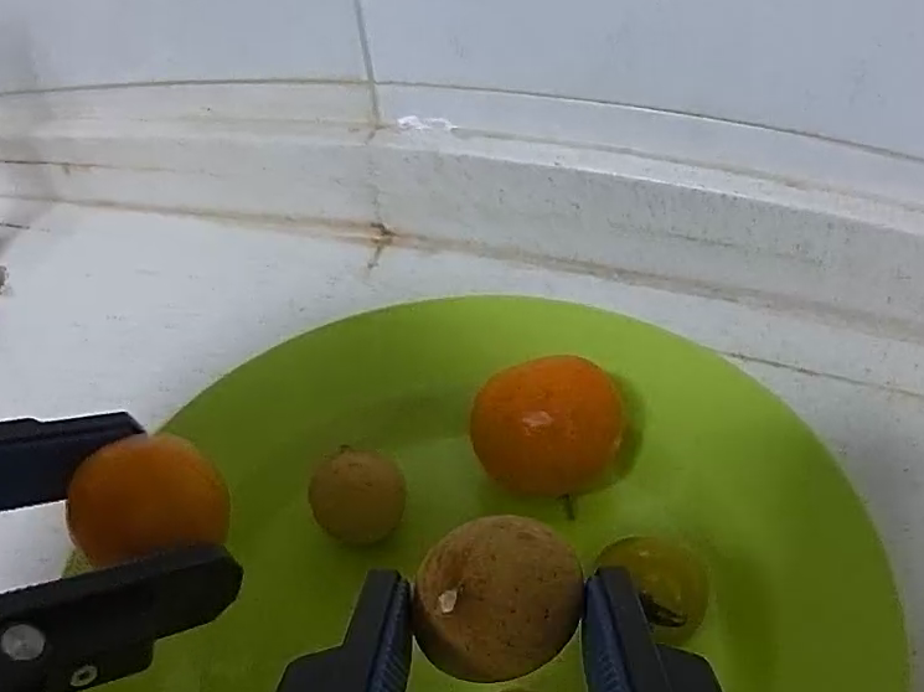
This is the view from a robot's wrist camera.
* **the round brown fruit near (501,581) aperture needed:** 1 inch
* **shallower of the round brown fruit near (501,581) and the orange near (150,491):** the round brown fruit
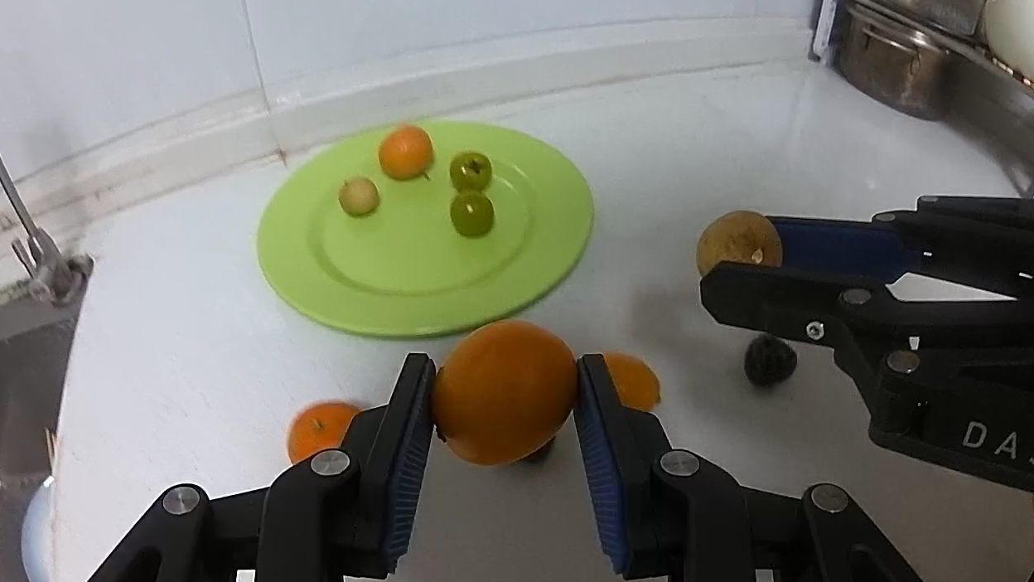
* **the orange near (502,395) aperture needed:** 1 inch
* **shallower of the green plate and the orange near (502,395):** the orange
